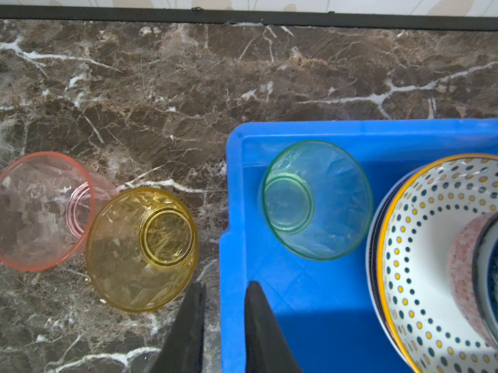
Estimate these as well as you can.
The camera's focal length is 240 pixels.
[request] What's the range from the camera to the blue plastic bin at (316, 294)? A rough figure will do. Don't use digits.
[reply] two hundred fifty millimetres
[request] Distance the end effector must still advance to draw even with the dotted yellow-rimmed plate at (465, 185)? A rough figure will do. Don't use digits.
[reply] one hundred thirty-seven millimetres
[request] Sideways, where's the dotted yellow-rimmed plate at (465, 185) compared to the fingertips? A rough figure will do. Don't use digits.
[reply] right by two hundred forty-three millimetres
